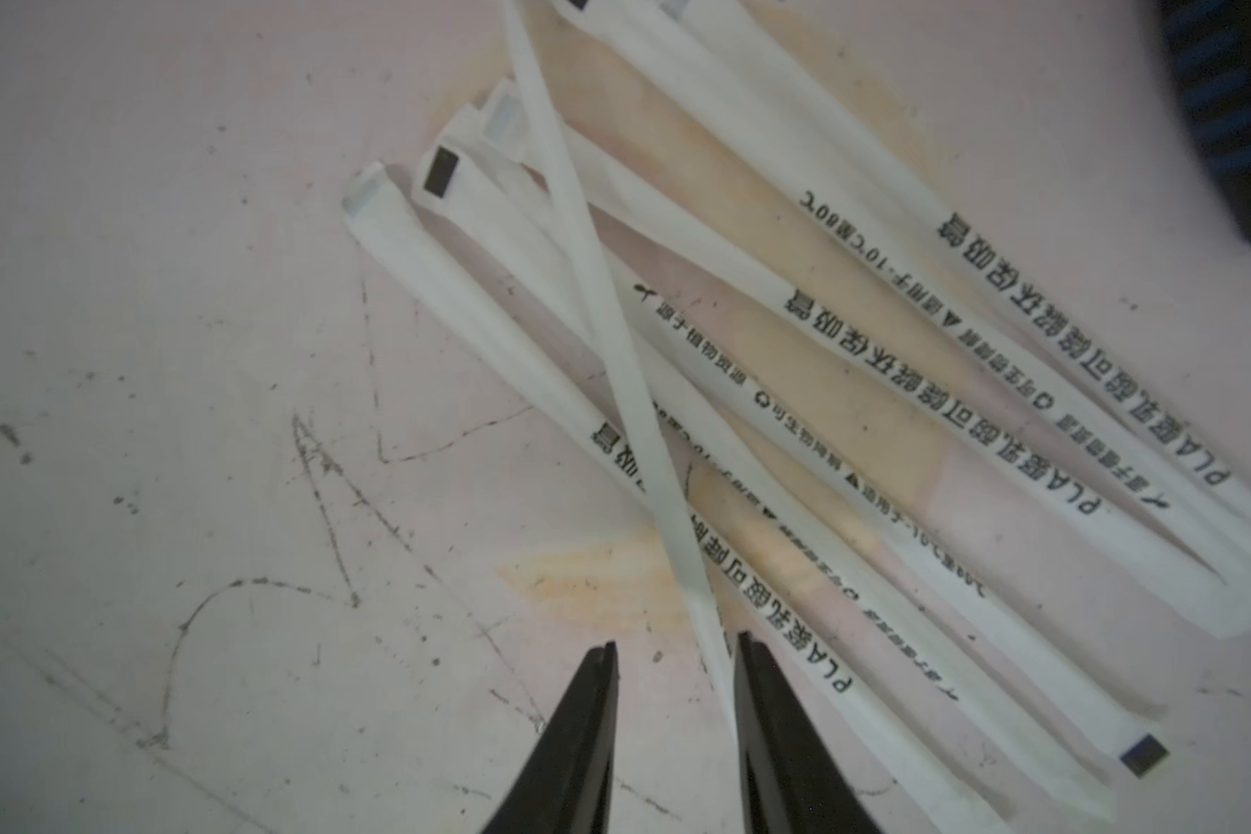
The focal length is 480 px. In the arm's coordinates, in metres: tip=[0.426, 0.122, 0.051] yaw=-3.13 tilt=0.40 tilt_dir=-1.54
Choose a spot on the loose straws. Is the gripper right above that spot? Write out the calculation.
Loose straws: at (822, 324)
Spot straight below the gripper: (673, 598)
Offset right in the image: about 0.037 m
Offset up in the image: about 0.068 m
Image right, in the arm's axes = (cos(yaw), sin(yaw)) = (cos(-3.13), sin(-3.13)) = (-1.000, -0.012)
Image up, in the arm's axes = (-sin(yaw), cos(yaw)) = (0.012, -1.000)
Move = offset right * image right + offset up * image up = 0.037 * (-1.000, -0.012) + 0.068 * (0.012, -1.000) = (-0.036, -0.068) m
New position = tip + move = (0.426, 0.122) + (-0.036, -0.068) = (0.390, 0.054) m
Distance to move = sqrt((-0.036)^2 + (-0.068)^2) = 0.077 m
Lined up (within 0.02 m)? 0.077 >= 0.02, so no
